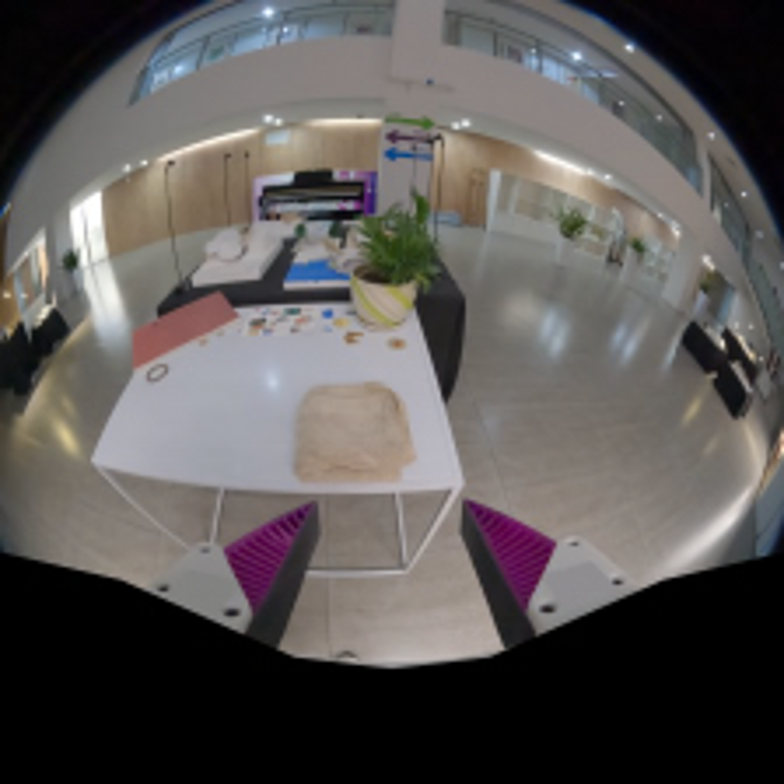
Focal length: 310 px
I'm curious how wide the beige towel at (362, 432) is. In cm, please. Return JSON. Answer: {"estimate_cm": 19.7}
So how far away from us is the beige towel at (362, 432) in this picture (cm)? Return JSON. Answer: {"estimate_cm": 54.7}
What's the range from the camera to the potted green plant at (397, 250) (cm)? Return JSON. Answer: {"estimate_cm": 66.8}
